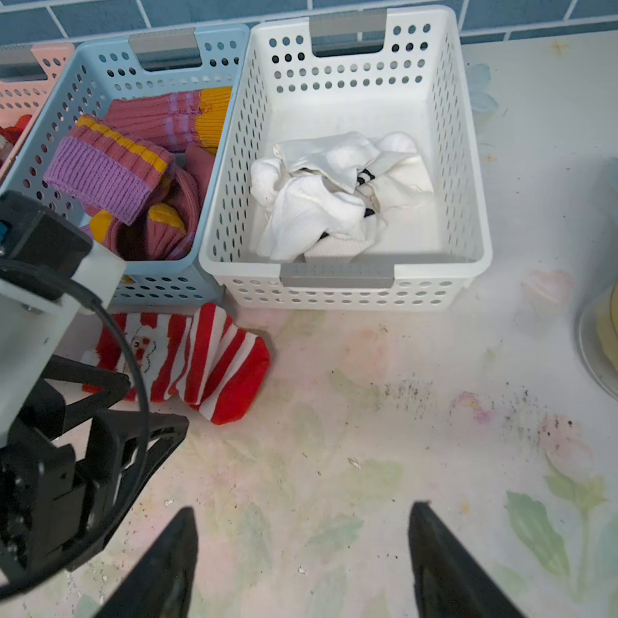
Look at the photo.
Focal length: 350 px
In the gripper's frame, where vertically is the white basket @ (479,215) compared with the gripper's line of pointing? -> 39mm up
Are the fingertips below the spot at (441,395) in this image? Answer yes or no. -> yes
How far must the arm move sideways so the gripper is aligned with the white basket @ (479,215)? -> 132mm right
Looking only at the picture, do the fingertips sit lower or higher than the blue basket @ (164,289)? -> lower
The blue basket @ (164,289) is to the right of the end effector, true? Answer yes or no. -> no
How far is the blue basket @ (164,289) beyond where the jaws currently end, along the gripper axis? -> 229mm
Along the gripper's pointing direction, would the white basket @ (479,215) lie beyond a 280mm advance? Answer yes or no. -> no
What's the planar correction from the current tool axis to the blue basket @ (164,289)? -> 119mm left, 30mm down
